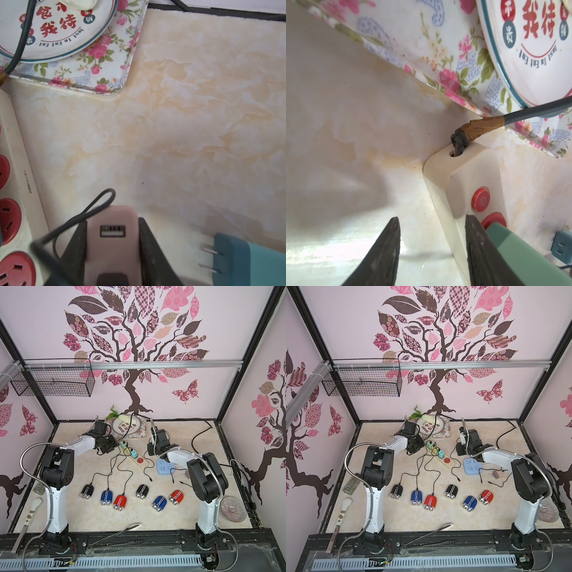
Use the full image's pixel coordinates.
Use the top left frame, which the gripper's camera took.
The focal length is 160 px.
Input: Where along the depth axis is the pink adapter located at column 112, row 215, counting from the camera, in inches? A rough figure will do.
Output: 3 in
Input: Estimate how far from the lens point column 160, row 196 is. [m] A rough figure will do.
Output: 0.18 m
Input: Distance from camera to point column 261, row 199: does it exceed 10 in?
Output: no
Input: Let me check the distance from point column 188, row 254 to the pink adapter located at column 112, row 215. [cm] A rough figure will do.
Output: 12 cm
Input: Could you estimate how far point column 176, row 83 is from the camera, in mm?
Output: 217 mm
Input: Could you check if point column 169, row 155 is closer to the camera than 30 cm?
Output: yes
